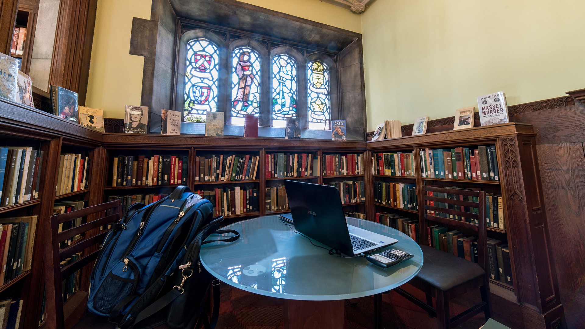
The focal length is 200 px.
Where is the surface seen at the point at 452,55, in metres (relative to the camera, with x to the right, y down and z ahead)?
(1.69, -1.15, 2.08)

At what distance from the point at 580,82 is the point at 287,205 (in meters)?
2.51

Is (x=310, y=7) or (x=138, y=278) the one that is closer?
(x=138, y=278)

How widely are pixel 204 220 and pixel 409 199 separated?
2098 mm

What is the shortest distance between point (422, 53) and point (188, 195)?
2902 mm

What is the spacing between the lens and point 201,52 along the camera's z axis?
2783 mm

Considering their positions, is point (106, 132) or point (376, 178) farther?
point (376, 178)

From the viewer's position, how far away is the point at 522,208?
139 cm

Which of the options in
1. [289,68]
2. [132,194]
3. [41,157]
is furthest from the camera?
[289,68]

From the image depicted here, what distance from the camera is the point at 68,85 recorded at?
1.76 meters

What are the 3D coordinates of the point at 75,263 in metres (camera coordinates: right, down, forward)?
(-1.03, 0.47, 0.93)

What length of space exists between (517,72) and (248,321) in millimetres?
2944

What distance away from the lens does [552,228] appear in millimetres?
1460

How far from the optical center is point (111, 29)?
214 centimetres

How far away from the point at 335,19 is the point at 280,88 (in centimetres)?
139

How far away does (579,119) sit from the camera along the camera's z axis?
1.35m

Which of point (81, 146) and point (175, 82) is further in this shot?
point (175, 82)

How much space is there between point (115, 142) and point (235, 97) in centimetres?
154

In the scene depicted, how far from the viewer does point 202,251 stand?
96cm

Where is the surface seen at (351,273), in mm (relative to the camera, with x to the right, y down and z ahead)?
(212, 395, 712)

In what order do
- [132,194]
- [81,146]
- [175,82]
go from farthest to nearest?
[175,82]
[132,194]
[81,146]

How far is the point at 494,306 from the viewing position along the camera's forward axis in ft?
5.01

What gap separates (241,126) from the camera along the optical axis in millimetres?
2787
